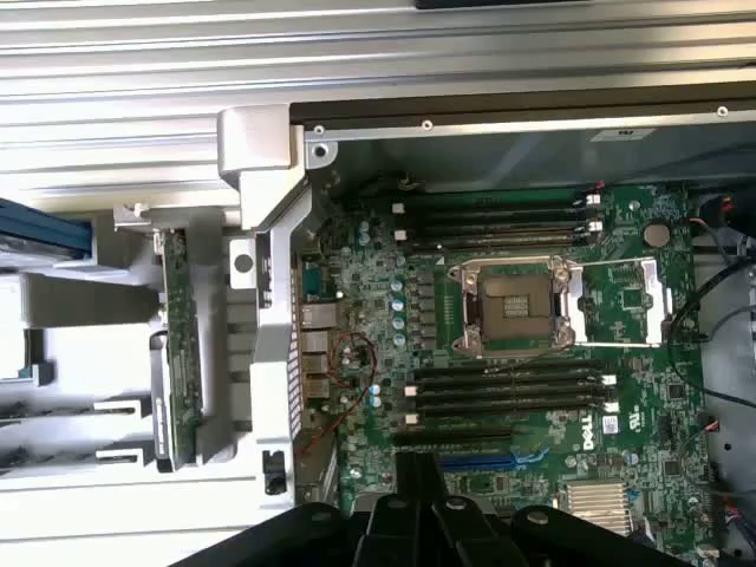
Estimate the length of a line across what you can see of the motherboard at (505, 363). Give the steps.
Actual size ≈ 25.1 cm
Edge pixels: (502, 191), (508, 516)
Size in the image = √((508 − 502)² + (516 − 191)²) = 325 px
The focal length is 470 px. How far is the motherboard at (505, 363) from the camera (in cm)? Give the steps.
Depth = focal length × actual size / size in the image = 470 × 25.1 / 325 = 36.3 cm
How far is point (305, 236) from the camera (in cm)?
27.8
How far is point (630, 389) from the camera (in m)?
0.359
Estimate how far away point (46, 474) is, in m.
0.364
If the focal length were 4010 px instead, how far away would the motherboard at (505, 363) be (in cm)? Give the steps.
Depth = focal length × actual size / size in the image = 4010 × 25.1 / 325 = 309.7 cm
